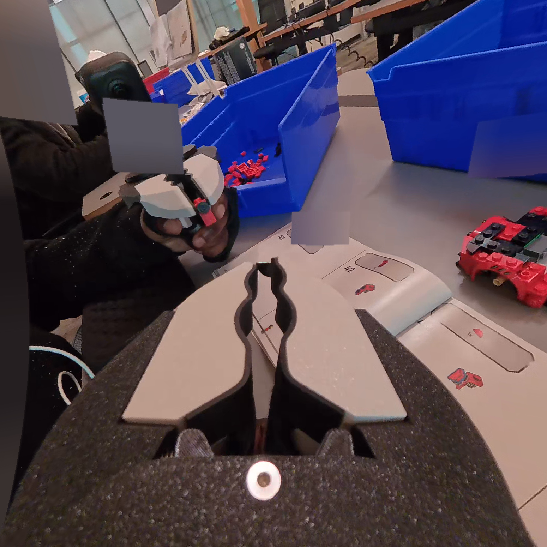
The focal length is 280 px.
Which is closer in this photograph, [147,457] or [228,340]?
[147,457]

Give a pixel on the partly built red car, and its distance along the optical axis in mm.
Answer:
[531,257], 176 mm

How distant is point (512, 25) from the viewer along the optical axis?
348 millimetres

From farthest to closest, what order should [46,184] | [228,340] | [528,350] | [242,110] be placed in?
[46,184], [242,110], [528,350], [228,340]

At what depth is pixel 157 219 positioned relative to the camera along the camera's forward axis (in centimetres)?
23.1

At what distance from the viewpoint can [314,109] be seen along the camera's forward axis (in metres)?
0.370

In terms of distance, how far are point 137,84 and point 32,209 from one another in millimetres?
820

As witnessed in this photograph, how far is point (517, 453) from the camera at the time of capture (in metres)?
0.129

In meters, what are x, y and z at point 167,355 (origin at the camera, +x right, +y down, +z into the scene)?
(-0.029, 0.023, 0.077)

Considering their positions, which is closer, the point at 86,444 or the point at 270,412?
the point at 86,444

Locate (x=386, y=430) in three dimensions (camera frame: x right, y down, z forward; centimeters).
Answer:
(2.4, 3.4, 6.0)

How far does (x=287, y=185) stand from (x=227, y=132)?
0.283m

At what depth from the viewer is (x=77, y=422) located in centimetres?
6.0

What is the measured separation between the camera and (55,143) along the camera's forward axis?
2.542 feet

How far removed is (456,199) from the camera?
26.9cm

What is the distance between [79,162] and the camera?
78.2 cm

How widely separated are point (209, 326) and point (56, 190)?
93.9 centimetres

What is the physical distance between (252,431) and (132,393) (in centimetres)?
12.2
